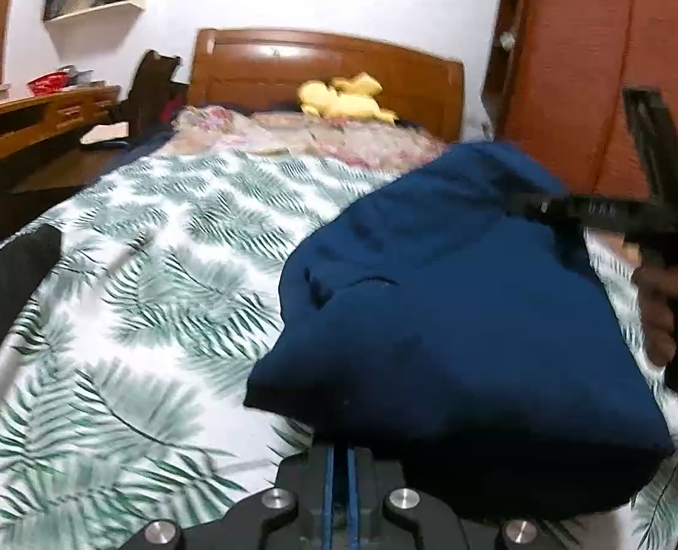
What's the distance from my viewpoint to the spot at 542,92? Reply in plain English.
About 138.4 cm.

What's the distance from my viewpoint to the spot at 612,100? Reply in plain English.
About 96.7 cm.

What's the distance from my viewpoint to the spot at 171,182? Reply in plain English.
About 69.5 cm.

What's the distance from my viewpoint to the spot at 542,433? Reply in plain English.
About 9.3 cm.

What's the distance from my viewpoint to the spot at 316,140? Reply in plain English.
About 143.6 cm.

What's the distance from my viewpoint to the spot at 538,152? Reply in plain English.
About 144.3 cm.

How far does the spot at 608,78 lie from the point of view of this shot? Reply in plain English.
Somewhere near 97.3 cm.

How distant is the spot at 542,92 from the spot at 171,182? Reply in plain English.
That's roughly 156.4 cm.

